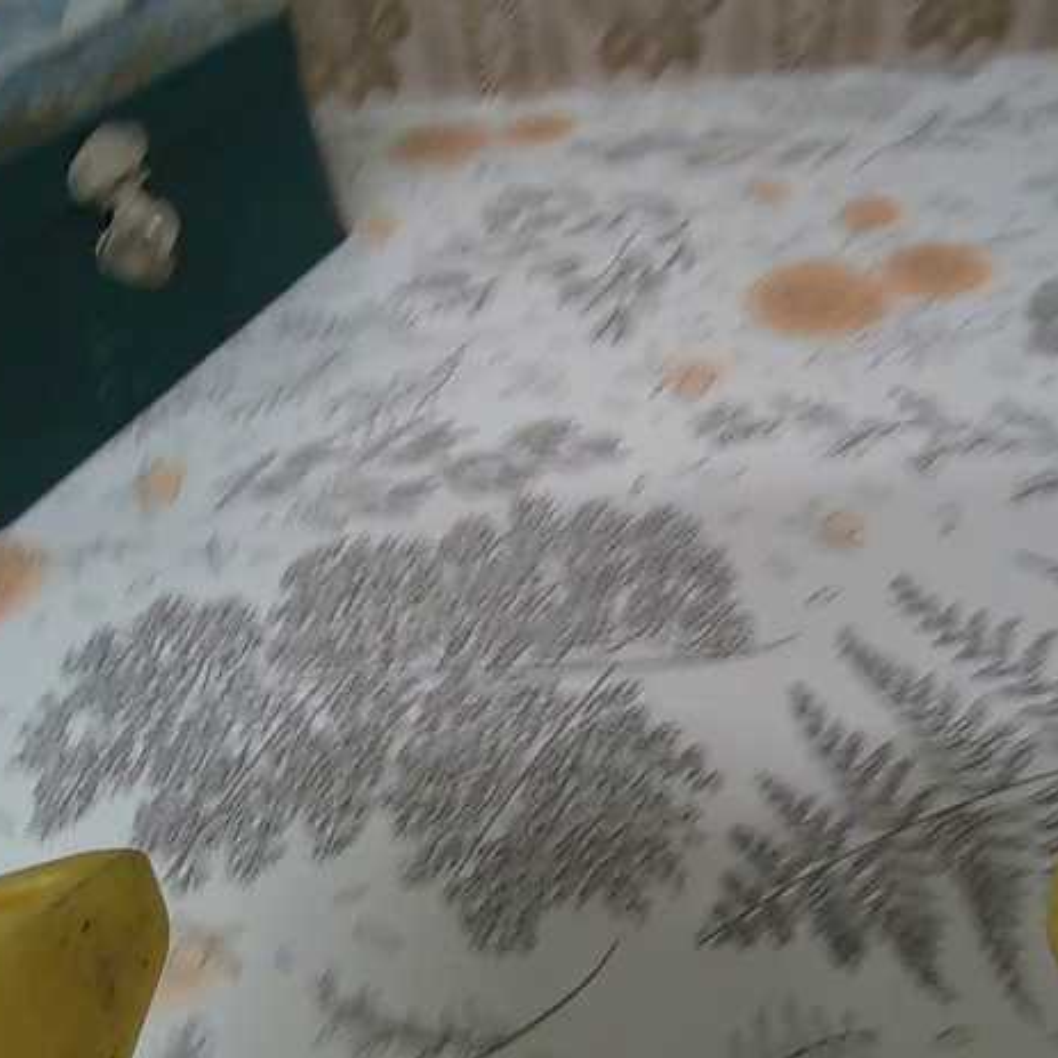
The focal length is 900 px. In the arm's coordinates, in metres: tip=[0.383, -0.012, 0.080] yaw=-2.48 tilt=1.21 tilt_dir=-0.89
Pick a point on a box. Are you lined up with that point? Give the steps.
Box: pixel (44, 286)
Where the gripper would land if lowered straight down: (635, 1055)
Gap right in the image ≈ -0.137 m
Gap up in the image ≈ 0.161 m
Image right, in the arm's axes = (cos(yaw), sin(yaw)) = (cos(-2.48), sin(-2.48)) = (-0.789, -0.614)
Image up, in the arm's axes = (-sin(yaw), cos(yaw)) = (0.614, -0.789)
Move = gap right × image right + gap up × image up = -0.137 × (-0.789, -0.614) + 0.161 × (0.614, -0.789) = (0.207, -0.043) m
Goal = tip + move = (0.383, -0.012) + (0.207, -0.043) = (0.590, -0.055) m
Length of the move = √(0.207² + (-0.043)²) = 0.211 m
Lined up (within 0.02 m)? 0.211 ≥ 0.02, so no
